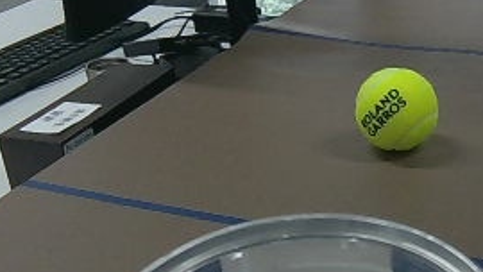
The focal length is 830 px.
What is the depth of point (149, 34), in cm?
129.5
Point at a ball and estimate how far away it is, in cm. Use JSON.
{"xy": [398, 108], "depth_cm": 66.0}
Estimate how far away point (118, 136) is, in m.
0.749
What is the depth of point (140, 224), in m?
0.612
